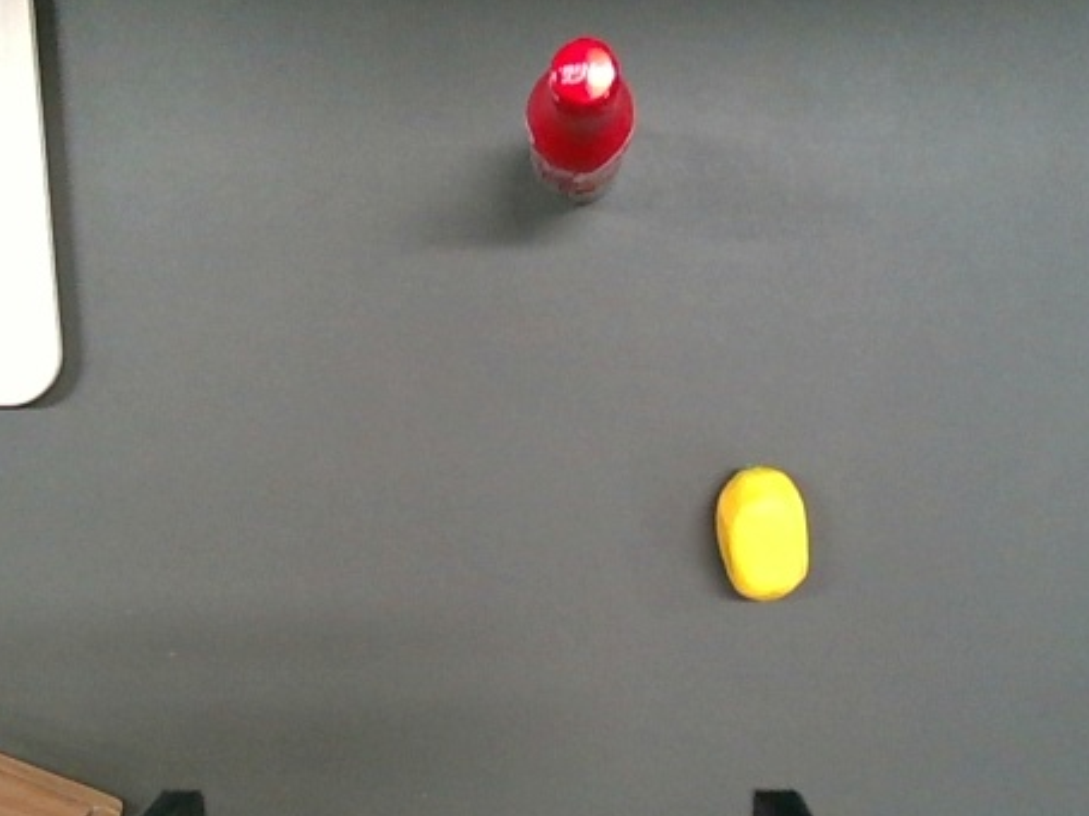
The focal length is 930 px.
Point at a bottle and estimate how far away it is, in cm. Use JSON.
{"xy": [581, 99], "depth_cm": 38.0}
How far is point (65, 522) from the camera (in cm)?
58.8
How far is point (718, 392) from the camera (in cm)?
56.7
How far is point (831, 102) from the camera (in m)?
0.54
